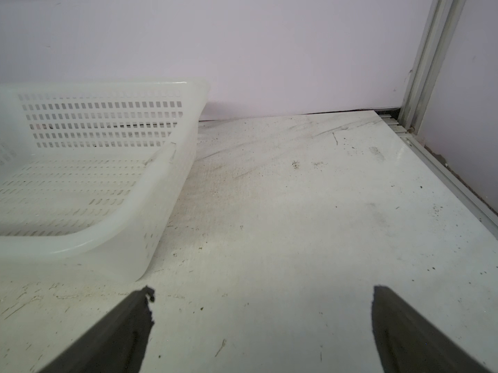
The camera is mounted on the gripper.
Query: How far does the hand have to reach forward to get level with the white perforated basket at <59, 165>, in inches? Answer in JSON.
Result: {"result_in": 10.1}
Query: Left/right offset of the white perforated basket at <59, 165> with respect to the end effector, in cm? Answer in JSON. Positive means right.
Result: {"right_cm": -30.8}
